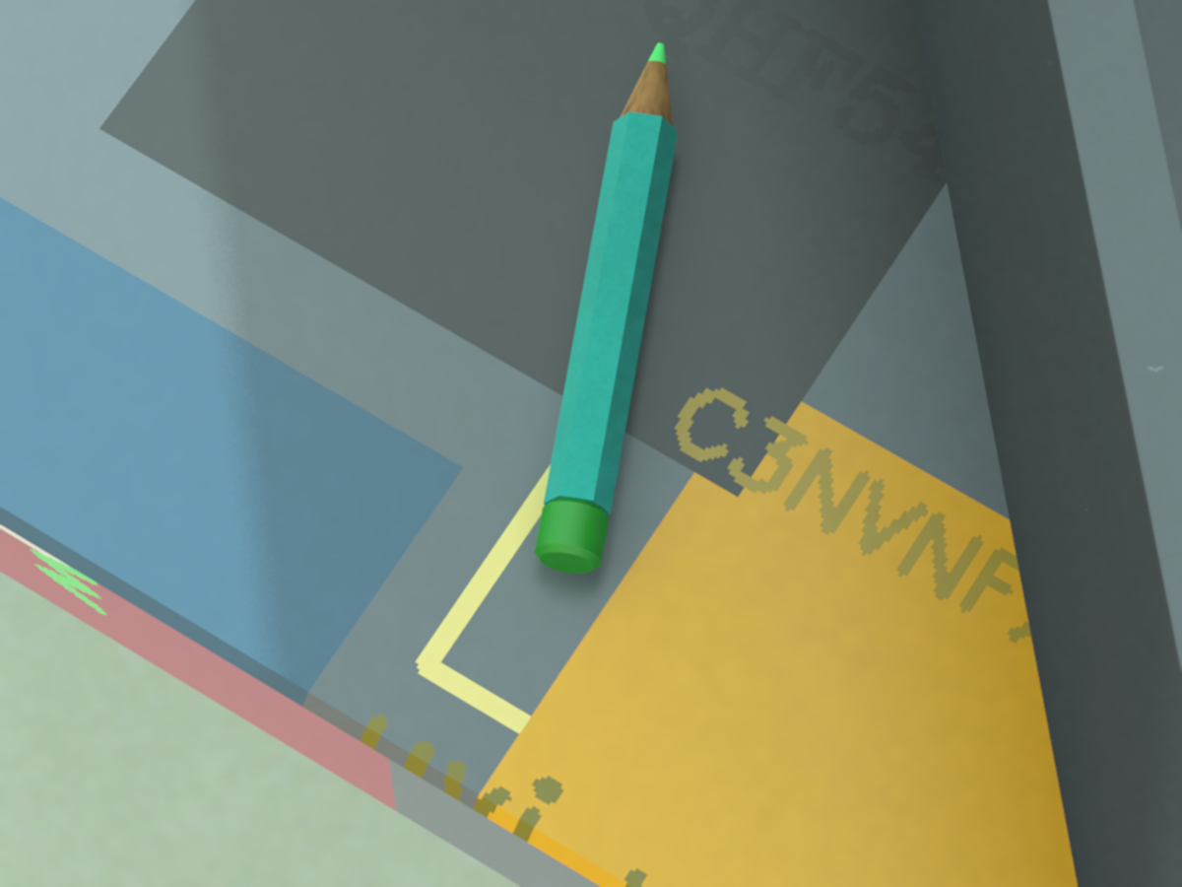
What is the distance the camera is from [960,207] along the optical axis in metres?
0.707

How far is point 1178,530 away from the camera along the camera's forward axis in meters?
0.567

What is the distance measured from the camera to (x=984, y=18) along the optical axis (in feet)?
2.151

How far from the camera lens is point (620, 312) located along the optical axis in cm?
70.0

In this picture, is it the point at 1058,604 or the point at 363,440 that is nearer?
the point at 1058,604

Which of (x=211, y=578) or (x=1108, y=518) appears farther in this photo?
(x=211, y=578)

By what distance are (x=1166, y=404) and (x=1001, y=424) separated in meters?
0.119

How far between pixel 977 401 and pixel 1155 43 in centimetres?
6.9

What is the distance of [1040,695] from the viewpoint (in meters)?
0.686

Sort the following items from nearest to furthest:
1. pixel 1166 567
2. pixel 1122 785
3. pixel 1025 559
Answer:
pixel 1166 567 < pixel 1122 785 < pixel 1025 559

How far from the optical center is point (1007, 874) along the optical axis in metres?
0.675

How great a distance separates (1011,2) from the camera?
629 mm

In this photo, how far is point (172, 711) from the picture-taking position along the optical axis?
4.458 ft

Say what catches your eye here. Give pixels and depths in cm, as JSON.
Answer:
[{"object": "pencil", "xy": [609, 328], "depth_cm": 69.9}]

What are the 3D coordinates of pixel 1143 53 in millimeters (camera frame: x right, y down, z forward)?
(73, -52, 593)

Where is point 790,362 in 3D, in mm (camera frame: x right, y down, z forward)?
(32, -13, 707)

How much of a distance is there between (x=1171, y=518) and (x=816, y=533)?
134 millimetres

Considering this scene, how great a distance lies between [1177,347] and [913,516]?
125mm
